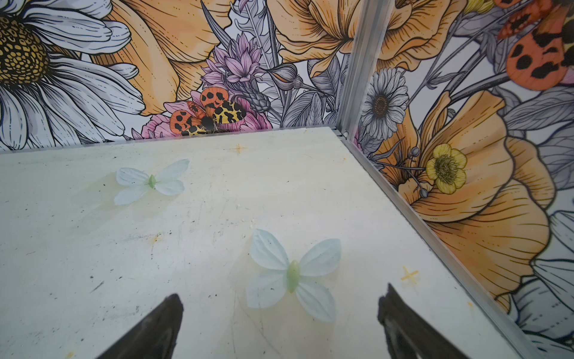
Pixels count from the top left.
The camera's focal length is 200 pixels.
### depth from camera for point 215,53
Approximately 34.6 cm.

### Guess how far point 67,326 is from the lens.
Approximately 16.9 cm.

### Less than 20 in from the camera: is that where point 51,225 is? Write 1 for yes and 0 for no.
1

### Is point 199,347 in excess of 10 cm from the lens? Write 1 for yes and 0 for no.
1

